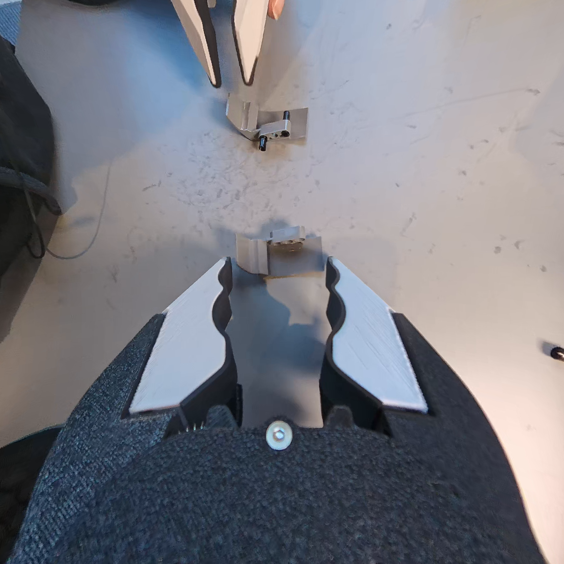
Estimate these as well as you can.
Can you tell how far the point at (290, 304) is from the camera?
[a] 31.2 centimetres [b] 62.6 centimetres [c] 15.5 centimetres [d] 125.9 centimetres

c

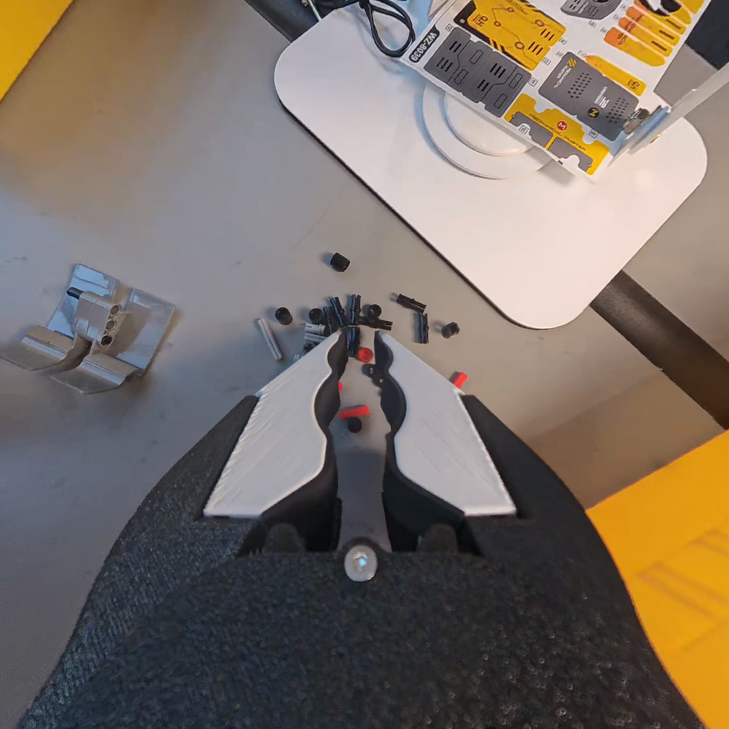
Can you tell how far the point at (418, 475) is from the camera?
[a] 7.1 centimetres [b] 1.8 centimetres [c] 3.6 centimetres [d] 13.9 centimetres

a

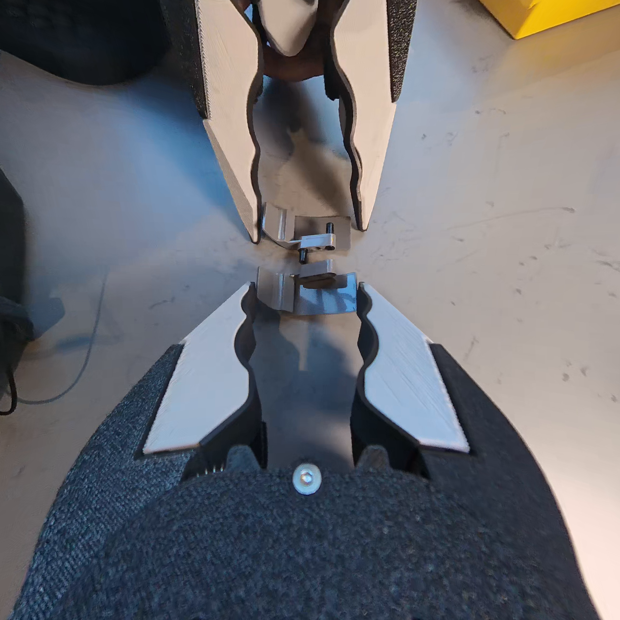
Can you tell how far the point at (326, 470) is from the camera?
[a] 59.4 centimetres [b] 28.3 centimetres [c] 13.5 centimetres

c

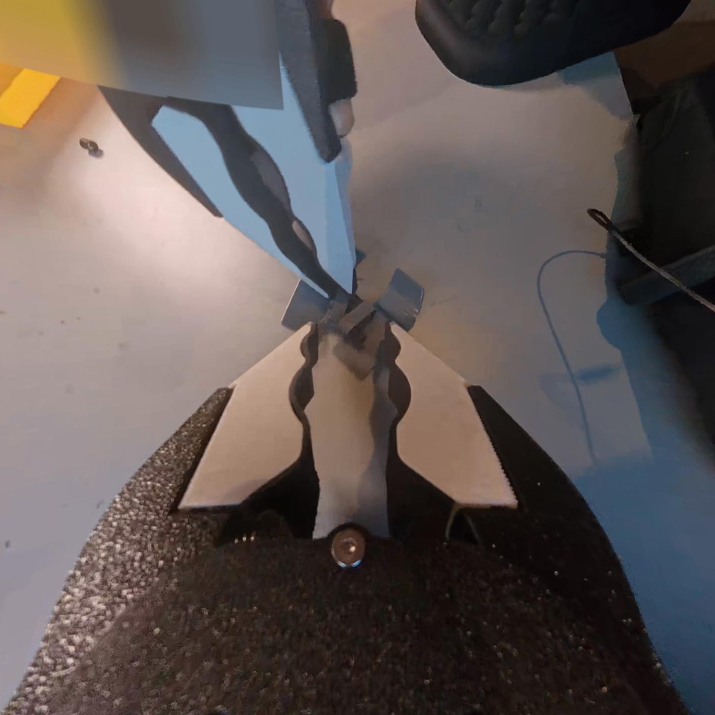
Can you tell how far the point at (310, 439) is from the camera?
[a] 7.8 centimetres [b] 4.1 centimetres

a

